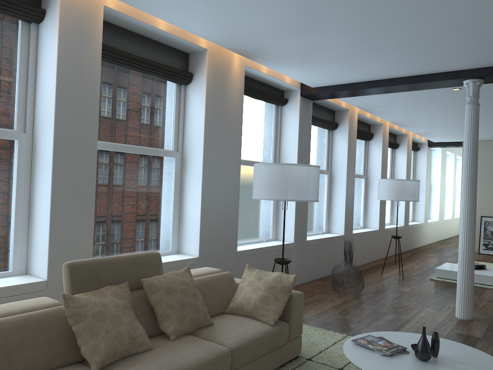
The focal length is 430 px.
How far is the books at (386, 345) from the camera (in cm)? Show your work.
Opposite edges: (373, 350), (407, 350)
Physical size: about 23.4 cm
Size in pixels = 407 - 373 = 34 px
Depth = focal length * physical size / size in pixels = 430 * 23.4 / 34 = 295.9 cm
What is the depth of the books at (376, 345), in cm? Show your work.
Opposite edges: (351, 340), (408, 352)
Physical size: about 40.2 cm
Size in pixels = sqrt((408 - 351)^2 + (352 - 340)^2) = 58 px
Depth = focal length * physical size / size in pixels = 430 * 40.2 / 58 = 298.0 cm
